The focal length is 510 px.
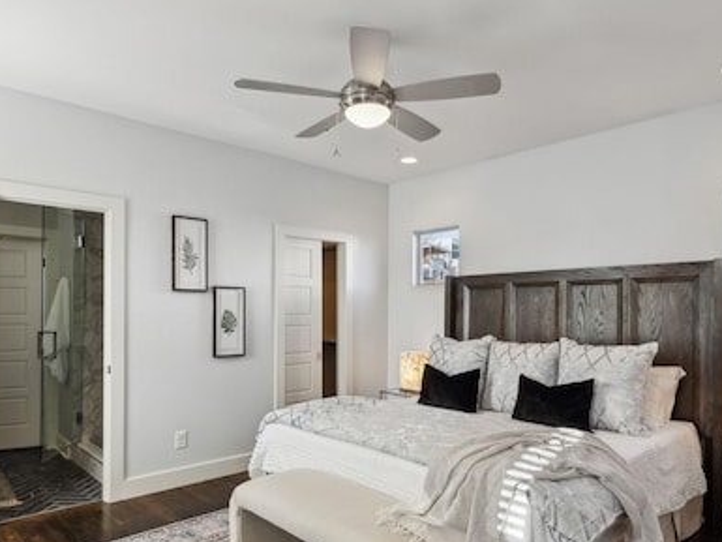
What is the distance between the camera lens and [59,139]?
3.68 meters

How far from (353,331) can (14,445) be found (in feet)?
11.8

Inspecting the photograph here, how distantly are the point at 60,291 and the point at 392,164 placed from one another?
3490mm

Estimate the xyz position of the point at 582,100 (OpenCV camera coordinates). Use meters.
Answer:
(1.50, -1.13, 3.54)

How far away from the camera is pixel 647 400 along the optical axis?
10.5 feet

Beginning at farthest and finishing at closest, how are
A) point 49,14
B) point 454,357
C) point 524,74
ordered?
1. point 454,357
2. point 524,74
3. point 49,14

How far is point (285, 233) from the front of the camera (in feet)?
16.1

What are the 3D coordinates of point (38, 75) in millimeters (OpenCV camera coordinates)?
(-1989, -1185, 3335)

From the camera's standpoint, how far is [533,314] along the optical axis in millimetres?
4297

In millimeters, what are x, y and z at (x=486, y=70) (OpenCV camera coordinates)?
(741, -1159, 3109)

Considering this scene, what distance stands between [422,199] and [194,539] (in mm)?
3835

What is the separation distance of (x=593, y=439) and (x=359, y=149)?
3096 mm

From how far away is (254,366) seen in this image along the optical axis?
180 inches

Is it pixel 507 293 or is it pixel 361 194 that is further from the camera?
pixel 361 194

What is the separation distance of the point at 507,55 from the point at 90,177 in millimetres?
2925

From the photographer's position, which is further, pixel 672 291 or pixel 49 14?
pixel 672 291

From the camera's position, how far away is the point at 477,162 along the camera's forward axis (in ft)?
16.3

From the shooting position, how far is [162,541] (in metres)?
3.00

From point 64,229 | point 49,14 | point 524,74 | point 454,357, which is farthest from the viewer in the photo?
point 64,229

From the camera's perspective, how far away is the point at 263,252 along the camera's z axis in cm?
472

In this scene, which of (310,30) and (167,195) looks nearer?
(310,30)

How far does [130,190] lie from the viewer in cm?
397

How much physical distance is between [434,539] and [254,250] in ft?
10.6
